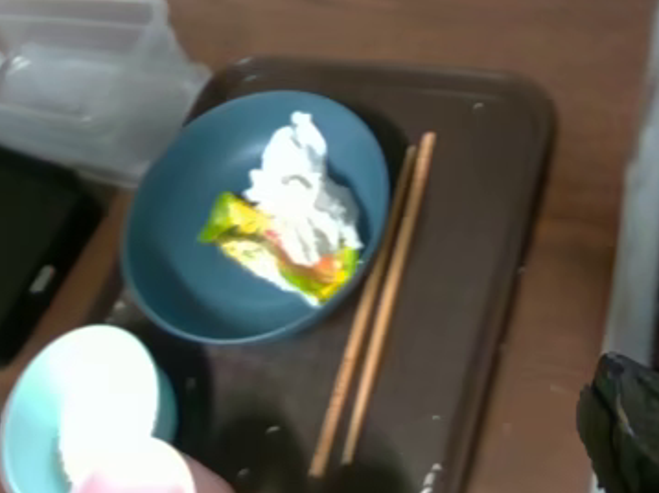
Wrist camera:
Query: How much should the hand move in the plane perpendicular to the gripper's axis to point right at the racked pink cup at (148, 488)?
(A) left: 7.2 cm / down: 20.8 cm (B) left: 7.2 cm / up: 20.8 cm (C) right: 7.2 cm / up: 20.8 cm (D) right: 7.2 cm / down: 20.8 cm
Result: A
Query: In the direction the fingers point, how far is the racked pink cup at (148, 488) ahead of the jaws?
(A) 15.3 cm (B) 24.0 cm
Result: A
